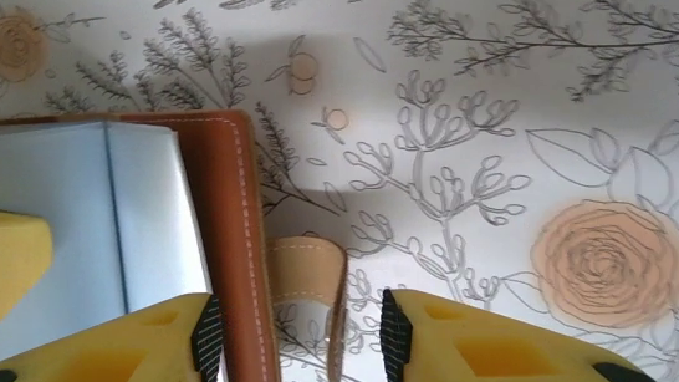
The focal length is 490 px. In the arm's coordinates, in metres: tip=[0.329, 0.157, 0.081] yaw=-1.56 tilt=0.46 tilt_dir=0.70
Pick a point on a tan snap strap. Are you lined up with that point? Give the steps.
Tan snap strap: pixel (310, 285)
Going straight down, the gripper lands at: (362, 219)
Error right in the picture ≈ -0.017 m
Error up in the picture ≈ -0.023 m
Picture right, in the arm's axes = (cos(yaw), sin(yaw)) = (cos(-1.56), sin(-1.56)) = (0.011, -1.000)
Picture up, in the arm's axes = (-sin(yaw), cos(yaw)) = (1.000, 0.011)
Move = error right × picture right + error up × picture up = -0.017 × (0.011, -1.000) + (-0.023) × (1.000, 0.011) = (-0.023, 0.017) m
New position = tip + move = (0.329, 0.157) + (-0.023, 0.017) = (0.306, 0.174) m
Length of the move = √((-0.023)² + 0.017²) = 0.029 m
Lined up (within 0.02 m)? 0.029 ≥ 0.02, so no
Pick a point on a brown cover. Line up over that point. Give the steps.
Brown cover: pixel (228, 242)
Going straight down, the gripper lands at: (362, 219)
Error right in the picture ≈ -0.032 m
Error up in the picture ≈ 0.000 m
Picture right, in the arm's axes = (cos(yaw), sin(yaw)) = (cos(-1.56), sin(-1.56)) = (0.011, -1.000)
Picture up, in the arm's axes = (-sin(yaw), cos(yaw)) = (1.000, 0.011)
Move = error right × picture right + error up × picture up = -0.032 × (0.011, -1.000) + 0.000 × (1.000, 0.011) = (0.000, 0.032) m
New position = tip + move = (0.329, 0.157) + (0.000, 0.032) = (0.329, 0.189) m
Length of the move = √(0.000² + 0.032²) = 0.032 m
Already lined up (within 0.02 m)? 0.032 ≥ 0.02, so no
